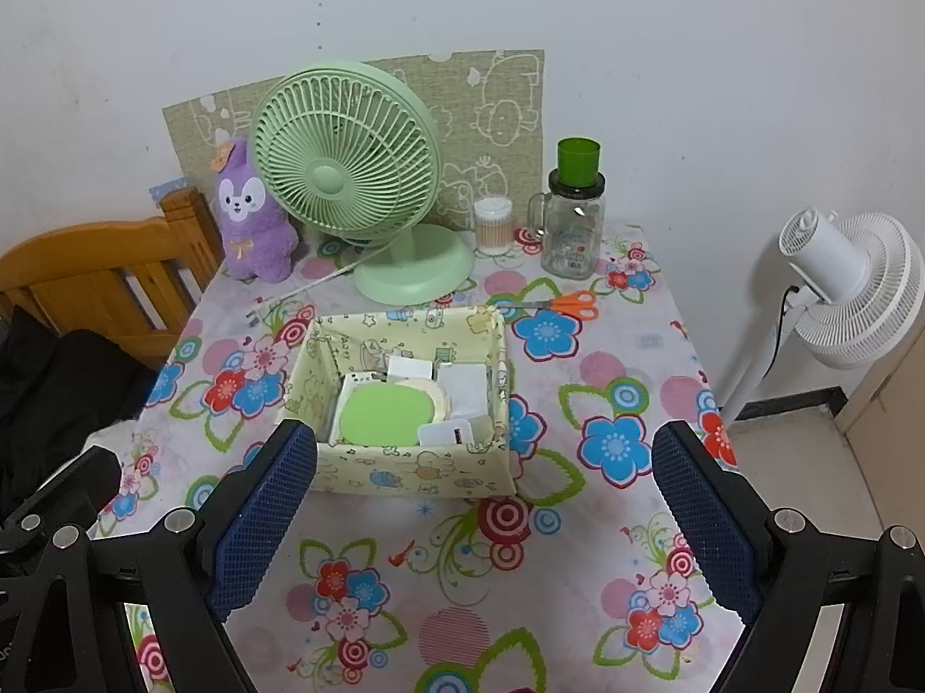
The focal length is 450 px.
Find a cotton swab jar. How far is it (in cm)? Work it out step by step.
Pixel: (491, 225)
Opposite edges: (492, 195), (494, 254)
Size in the image = √((494 − 492)² + (254 − 195)²) = 59 px
True size ≈ 8.8 cm
Distance = focal length × true size ÷ size in the image = 450 × 8.8 ÷ 59 = 67.1 cm
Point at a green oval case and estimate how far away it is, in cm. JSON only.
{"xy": [384, 415], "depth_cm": 41.7}
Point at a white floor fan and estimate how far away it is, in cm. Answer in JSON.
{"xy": [854, 287], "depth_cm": 56.5}
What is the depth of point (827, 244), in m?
0.556
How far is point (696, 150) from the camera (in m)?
0.647
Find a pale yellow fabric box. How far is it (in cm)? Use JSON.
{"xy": [413, 471], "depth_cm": 35.2}
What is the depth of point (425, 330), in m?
0.455
